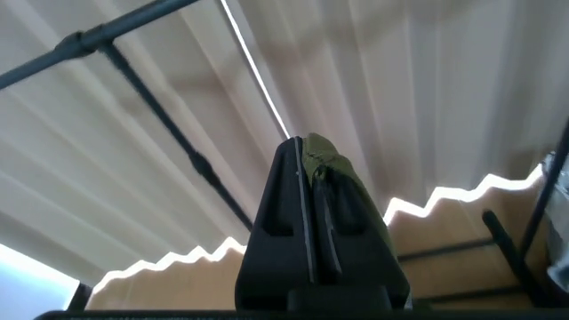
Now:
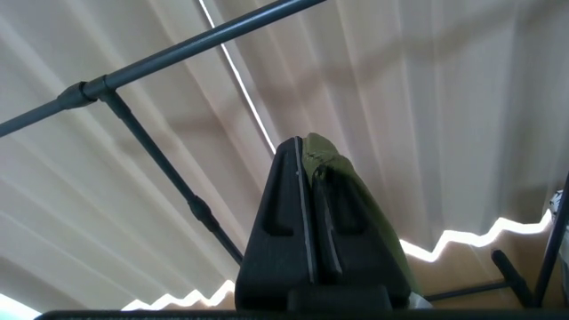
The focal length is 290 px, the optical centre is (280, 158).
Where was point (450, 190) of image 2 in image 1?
[444, 151]
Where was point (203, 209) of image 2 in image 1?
[204, 164]
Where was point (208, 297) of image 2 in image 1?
[210, 252]
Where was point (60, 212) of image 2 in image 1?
[63, 170]
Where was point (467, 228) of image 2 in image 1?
[457, 185]
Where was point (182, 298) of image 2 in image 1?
[186, 254]
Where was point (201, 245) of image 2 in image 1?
[202, 204]
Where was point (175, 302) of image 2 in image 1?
[179, 260]
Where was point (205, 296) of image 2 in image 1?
[208, 251]
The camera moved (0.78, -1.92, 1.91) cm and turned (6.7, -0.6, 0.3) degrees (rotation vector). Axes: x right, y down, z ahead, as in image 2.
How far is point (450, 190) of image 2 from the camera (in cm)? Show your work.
Same point in image 1: (444, 151)
Lens distortion: small
Corrected for the turn = (444, 151) rotated by (-6.7, 0.6, -0.3) degrees = (449, 184)
Shift in y = 184 − 190 = -6 px, too small to triangulate
Estimated depth ≈ 97.9 cm
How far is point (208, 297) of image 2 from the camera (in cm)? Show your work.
Same point in image 1: (210, 252)
Lens distortion: small
Corrected for the turn = (210, 252) rotated by (-6.7, 0.6, -0.3) degrees = (211, 291)
Shift in y = 291 − 297 = -6 px, too small to triangulate
Estimated depth ≈ 139.6 cm
